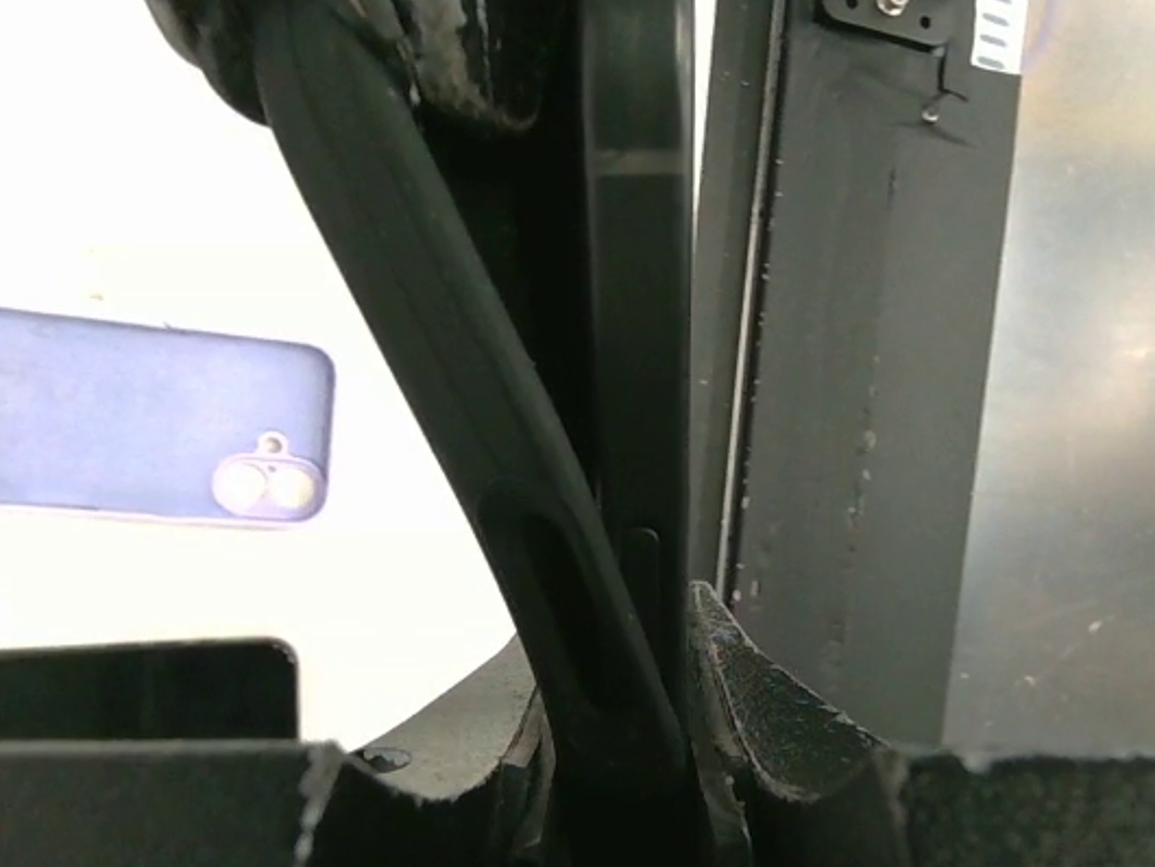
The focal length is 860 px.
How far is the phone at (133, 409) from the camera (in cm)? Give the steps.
Actual span ≈ 7.1 cm
Edge pixels: (125, 513), (140, 324)
Apparent span = √((140 − 125)² + (513 − 324)²) = 190 px
Distance from the camera = focal length × actual span / apparent span = 860 × 7.1 / 190 = 32.1 cm
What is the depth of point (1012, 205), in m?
0.433
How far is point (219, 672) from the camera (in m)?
0.331
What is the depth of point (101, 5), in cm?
30.8
